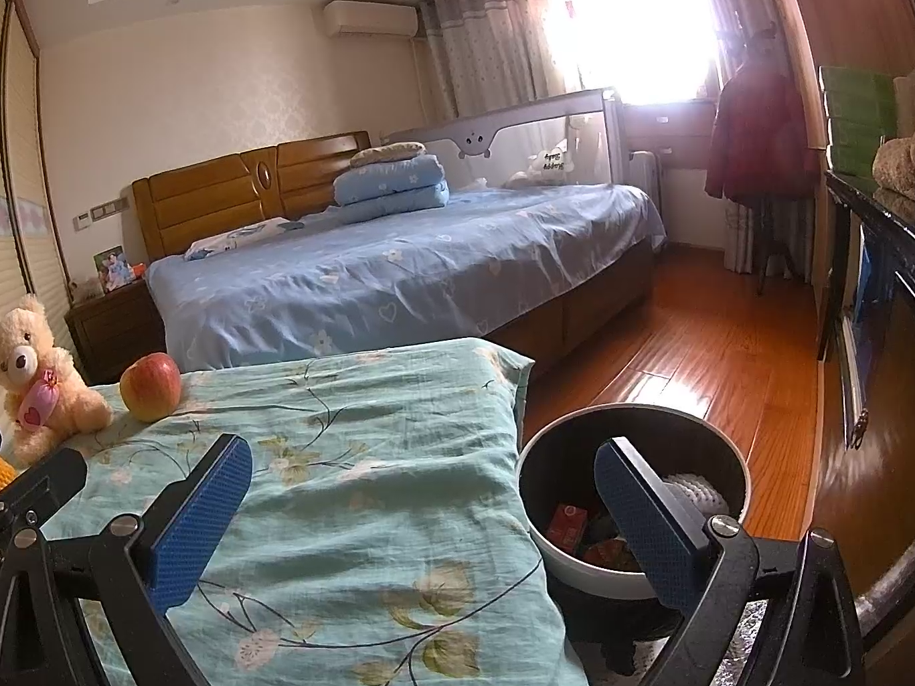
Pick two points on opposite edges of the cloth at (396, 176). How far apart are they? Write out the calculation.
Actual size ≈ 51.5 cm
Endpoints: (334, 190), (442, 166)
Size in pixels = √((442 − 334)² + (190 − 166)²) = 111 px
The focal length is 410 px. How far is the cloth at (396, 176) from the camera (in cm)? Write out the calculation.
Depth = focal length × actual size ÷ size in pixels = 410 × 51.5 ÷ 111 = 190.2 cm
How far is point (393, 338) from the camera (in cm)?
77.7
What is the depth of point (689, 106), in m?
1.767
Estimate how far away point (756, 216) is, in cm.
158.4
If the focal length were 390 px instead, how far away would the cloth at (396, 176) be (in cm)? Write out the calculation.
Depth = focal length × actual size ÷ size in pixels = 390 × 51.5 ÷ 111 = 180.9 cm
